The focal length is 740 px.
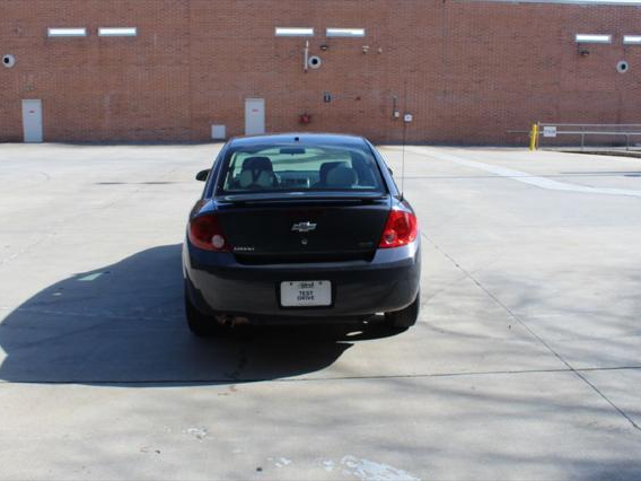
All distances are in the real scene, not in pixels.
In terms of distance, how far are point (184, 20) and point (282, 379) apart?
34.2 m

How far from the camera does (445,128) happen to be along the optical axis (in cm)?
3817

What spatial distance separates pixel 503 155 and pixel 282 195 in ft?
79.7

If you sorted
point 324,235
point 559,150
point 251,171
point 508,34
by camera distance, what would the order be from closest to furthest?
point 324,235 → point 251,171 → point 559,150 → point 508,34

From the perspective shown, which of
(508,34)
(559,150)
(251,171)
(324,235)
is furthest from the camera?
(508,34)

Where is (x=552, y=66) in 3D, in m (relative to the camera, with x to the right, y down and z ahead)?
(11.80, -8.87, 38.05)

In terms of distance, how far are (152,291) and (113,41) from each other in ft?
106

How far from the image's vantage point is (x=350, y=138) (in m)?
6.59

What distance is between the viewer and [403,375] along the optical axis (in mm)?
4951

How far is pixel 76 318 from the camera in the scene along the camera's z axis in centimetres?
629

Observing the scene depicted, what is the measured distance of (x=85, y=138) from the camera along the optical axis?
37.5 meters

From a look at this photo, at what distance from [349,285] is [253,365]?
93 cm

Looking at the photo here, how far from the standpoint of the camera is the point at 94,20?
36.4 metres

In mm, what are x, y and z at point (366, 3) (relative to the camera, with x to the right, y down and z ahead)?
(2256, -11684, 36793)

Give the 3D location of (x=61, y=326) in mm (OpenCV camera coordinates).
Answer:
(-2121, 707, 6055)

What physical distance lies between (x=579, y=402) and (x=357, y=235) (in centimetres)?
171

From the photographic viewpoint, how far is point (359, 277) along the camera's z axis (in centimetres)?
490

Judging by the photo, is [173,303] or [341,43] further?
[341,43]

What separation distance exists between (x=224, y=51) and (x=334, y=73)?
18.3 feet

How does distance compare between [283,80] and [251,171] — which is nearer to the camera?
[251,171]

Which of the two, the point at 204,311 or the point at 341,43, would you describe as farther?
the point at 341,43

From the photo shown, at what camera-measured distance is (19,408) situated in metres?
4.42

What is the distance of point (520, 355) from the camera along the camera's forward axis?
5.35m
